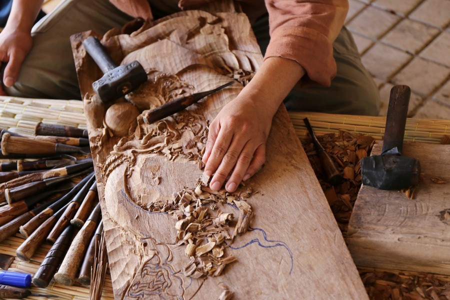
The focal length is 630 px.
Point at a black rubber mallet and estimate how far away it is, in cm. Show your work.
Position in the image: (392, 149)
Endpoints: (387, 189), (401, 85)
Span in pixels = √((401 − 387)² + (189 − 85)²) = 105 px
Actual span ≈ 18.1 cm
Depth = focal length × actual span / span in pixels = 630 × 18.1 / 105 = 108.6 cm
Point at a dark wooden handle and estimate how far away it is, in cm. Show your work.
Position in the image: (396, 118)
Endpoints: (390, 149), (402, 85)
Span in pixels = √((402 − 390)² + (149 − 85)²) = 65 px
Actual span ≈ 11.9 cm
Depth = focal length × actual span / span in pixels = 630 × 11.9 / 65 = 115.3 cm
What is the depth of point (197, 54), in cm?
134.6
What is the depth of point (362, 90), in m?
1.49
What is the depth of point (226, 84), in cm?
126.5
